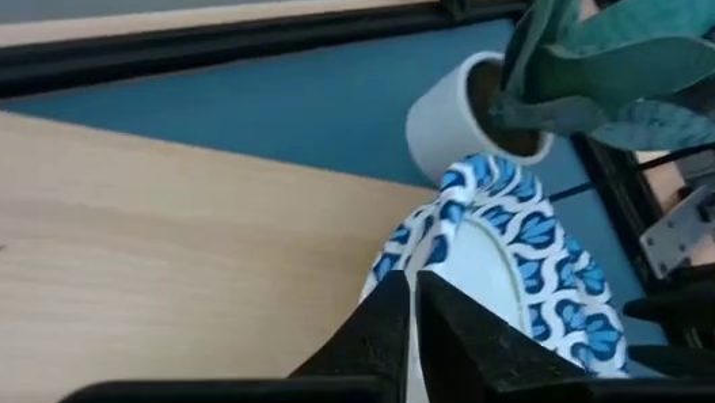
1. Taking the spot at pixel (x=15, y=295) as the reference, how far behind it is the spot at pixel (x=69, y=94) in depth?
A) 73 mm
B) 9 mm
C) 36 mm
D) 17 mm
A
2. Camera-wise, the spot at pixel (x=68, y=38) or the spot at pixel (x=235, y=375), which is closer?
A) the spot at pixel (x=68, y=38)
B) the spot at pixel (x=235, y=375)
B
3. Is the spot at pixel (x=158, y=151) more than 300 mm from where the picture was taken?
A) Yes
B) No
B
